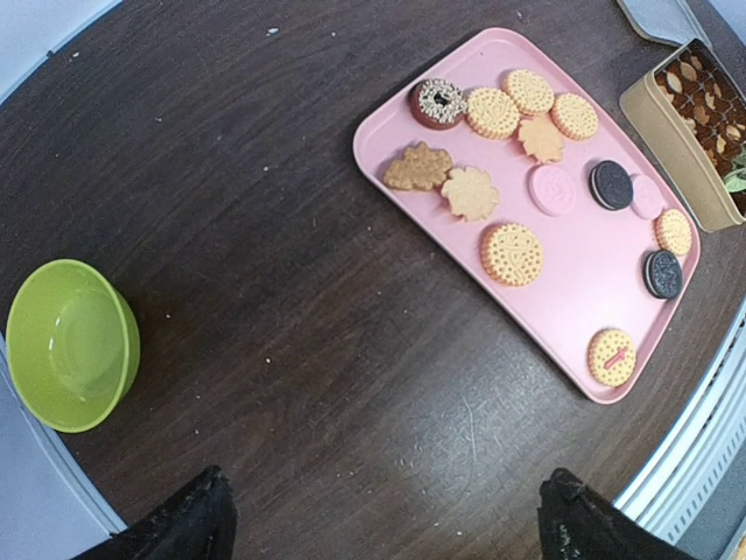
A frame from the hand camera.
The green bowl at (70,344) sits 274 mm from the gripper's fingertips.
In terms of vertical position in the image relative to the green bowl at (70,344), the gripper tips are further down.
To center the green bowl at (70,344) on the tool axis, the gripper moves 238 mm to the left and 44 mm down.
